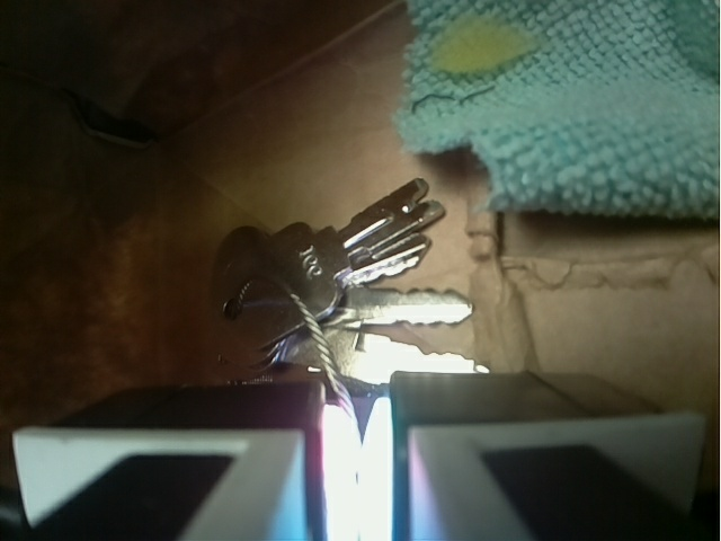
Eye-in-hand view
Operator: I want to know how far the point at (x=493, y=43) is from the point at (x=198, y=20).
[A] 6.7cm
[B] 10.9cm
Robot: A
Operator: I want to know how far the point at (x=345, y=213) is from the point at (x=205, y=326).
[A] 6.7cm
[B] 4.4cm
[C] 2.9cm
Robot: B
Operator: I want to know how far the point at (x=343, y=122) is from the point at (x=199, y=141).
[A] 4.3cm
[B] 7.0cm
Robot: A
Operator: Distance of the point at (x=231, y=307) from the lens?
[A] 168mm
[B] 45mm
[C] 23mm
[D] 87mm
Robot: D
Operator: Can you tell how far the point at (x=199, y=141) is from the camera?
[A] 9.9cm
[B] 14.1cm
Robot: A
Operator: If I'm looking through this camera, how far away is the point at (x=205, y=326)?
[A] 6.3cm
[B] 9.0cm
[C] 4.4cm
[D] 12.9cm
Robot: B
